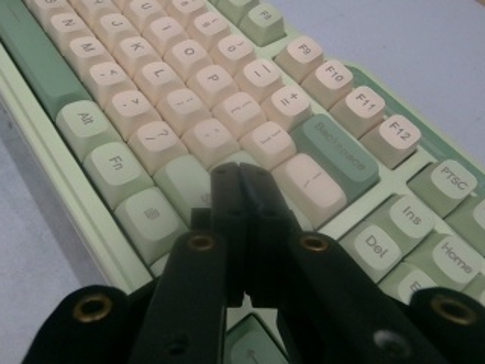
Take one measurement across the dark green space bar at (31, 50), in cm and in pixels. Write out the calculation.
Actual span ≈ 1.7 cm
Endpoints: (15, 61), (49, 40)
Apparent span = √((49 - 15)² + (61 - 40)²) = 40 px
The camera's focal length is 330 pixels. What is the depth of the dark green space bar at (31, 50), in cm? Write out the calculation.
Distance from the camera = focal length · actual span / apparent span = 330 · 1.7 / 40 = 14.0 cm
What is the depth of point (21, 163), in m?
0.14
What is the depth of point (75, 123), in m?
0.12
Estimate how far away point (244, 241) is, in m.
0.08
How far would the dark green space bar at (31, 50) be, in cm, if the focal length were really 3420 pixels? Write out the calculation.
Distance from the camera = focal length · actual span / apparent span = 3420 · 1.7 / 40 = 145.3 cm
